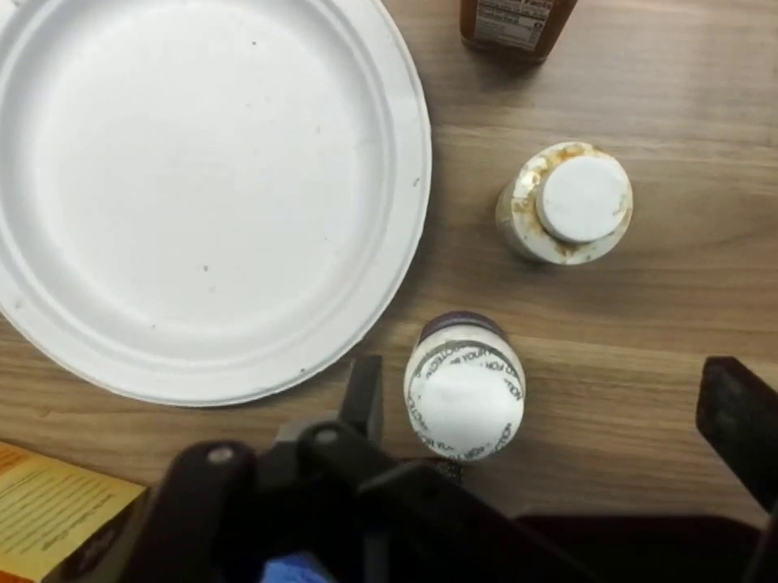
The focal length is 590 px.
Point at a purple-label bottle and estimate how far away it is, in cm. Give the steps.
Position in the image: (465, 397)
Edges: (403, 386), (525, 386)
Span in pixels = 525 - 403 = 122 px
Actual span ≈ 4.1 cm
Depth = focal length * actual span / span in pixels = 590 * 4.1 / 122 = 19.8 cm
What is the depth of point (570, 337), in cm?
28.1
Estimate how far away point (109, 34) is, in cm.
26.6
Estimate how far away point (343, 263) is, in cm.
27.6
